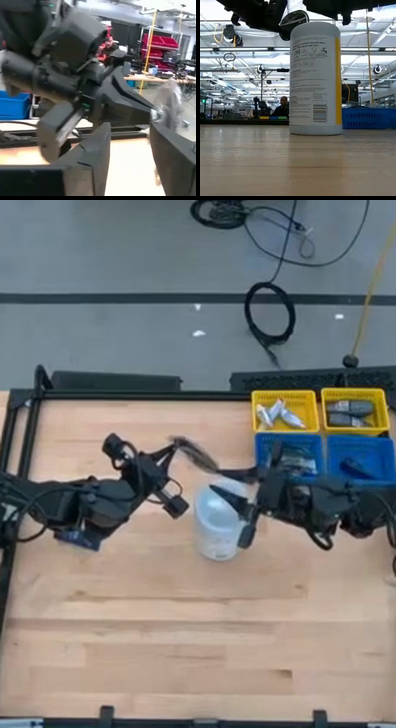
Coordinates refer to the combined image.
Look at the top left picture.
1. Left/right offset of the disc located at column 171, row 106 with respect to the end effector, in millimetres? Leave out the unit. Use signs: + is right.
44
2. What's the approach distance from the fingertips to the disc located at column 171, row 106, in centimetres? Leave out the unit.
5
